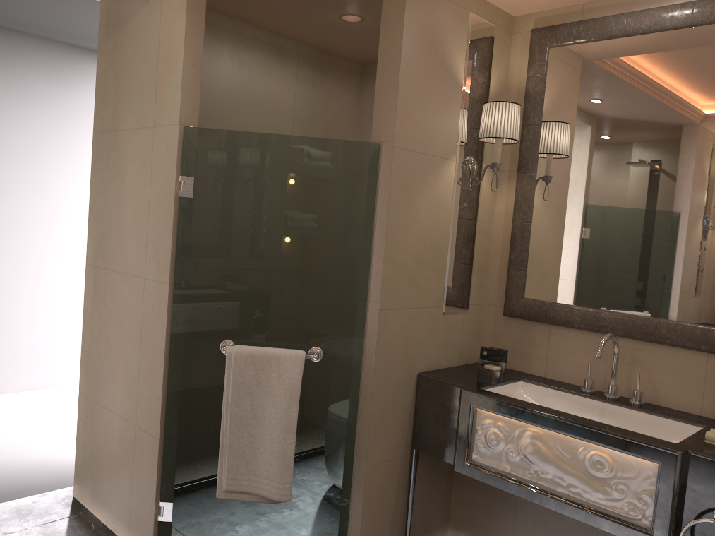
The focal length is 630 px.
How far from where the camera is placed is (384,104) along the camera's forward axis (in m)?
2.46

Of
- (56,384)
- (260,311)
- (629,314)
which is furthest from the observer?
(260,311)

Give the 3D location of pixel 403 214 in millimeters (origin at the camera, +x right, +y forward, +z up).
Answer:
(184, 2513, 215)

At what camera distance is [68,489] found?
10.5ft

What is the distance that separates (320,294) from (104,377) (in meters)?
2.94

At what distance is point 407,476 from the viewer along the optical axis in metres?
2.72

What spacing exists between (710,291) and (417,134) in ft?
4.12

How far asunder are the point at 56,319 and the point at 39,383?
1.66ft

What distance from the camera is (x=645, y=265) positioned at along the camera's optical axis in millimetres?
2493

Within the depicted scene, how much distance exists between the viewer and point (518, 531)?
2.73 metres

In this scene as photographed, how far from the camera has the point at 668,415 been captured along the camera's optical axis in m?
2.32

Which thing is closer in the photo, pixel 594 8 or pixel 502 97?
pixel 594 8

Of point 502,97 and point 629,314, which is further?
point 502,97

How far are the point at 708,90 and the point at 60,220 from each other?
4.38 meters

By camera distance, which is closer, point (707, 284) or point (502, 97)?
point (707, 284)

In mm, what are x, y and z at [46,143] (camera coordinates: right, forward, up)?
(-2333, 4693, 937)

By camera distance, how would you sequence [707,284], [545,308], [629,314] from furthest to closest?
1. [545,308]
2. [629,314]
3. [707,284]

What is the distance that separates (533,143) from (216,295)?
3598 mm

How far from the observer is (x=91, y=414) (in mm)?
2987

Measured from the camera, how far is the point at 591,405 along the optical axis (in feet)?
8.27

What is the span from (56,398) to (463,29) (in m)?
3.90

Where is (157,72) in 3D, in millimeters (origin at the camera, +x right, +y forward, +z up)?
(-822, 2577, 805)

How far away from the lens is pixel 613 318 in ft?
8.41
